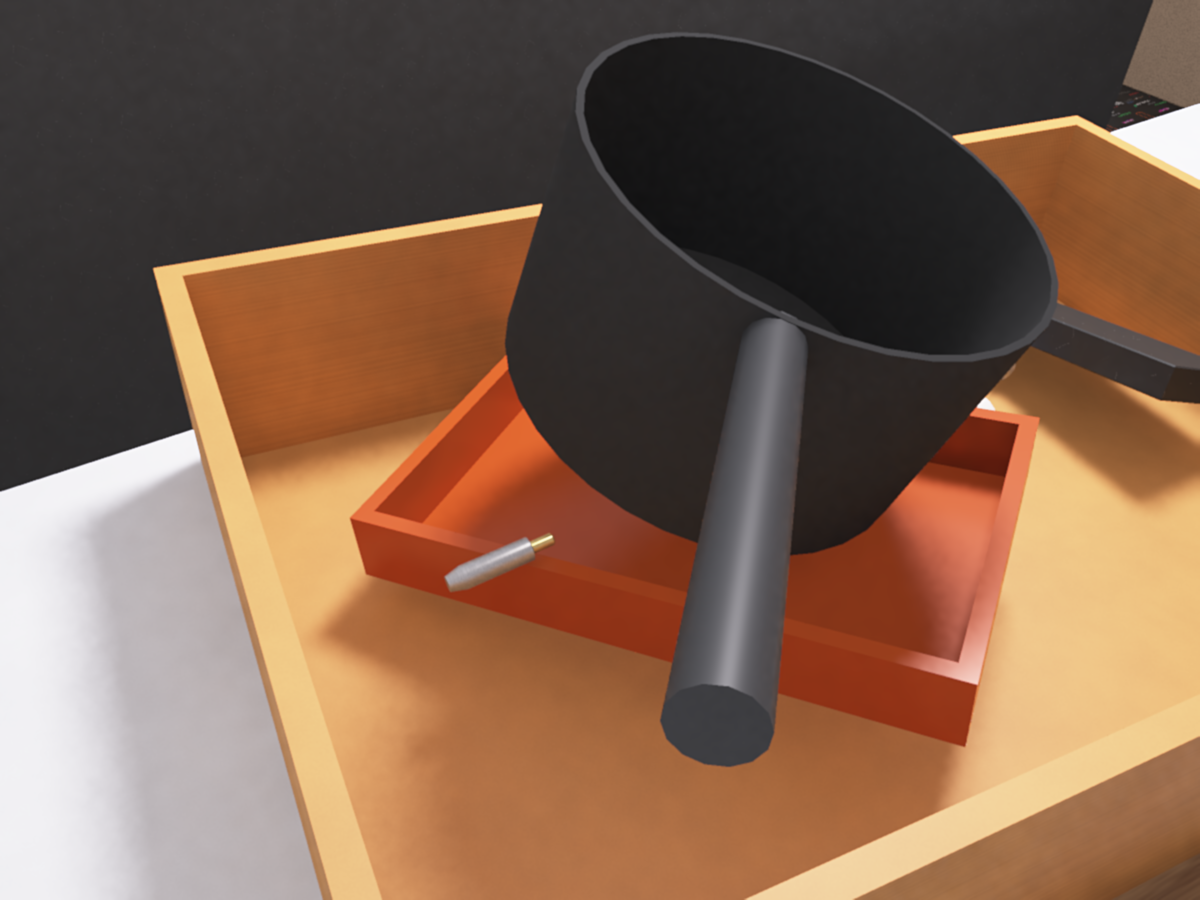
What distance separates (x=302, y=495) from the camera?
1.853 ft

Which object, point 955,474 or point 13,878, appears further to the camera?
point 955,474

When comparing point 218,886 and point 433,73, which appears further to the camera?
point 433,73

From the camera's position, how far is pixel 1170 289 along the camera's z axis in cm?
67.8

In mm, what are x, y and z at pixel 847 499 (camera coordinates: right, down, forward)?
(95, 19, 407)

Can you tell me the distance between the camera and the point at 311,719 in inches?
12.54

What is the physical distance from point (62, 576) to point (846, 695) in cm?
37.4

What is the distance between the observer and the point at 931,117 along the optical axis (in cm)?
121.7

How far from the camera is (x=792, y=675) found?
0.41 metres

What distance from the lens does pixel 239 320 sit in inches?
21.07

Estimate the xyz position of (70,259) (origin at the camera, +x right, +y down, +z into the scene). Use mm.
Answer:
(-370, -133, 740)

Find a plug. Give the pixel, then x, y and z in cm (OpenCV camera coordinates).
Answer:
[496,562], at (-4.2, 4.6, 43.5)

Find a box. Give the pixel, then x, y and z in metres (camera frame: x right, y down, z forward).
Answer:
(1122,356), at (0.293, -0.052, 0.593)

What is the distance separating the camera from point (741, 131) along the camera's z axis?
1.638ft

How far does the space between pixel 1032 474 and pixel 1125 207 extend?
0.706 ft

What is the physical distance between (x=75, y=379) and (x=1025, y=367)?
2.224 feet

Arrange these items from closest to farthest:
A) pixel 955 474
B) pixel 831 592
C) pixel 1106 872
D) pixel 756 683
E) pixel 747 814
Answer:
pixel 756 683 → pixel 1106 872 → pixel 747 814 → pixel 831 592 → pixel 955 474

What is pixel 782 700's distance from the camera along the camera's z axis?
477 millimetres

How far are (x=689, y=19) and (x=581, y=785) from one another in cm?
72.6
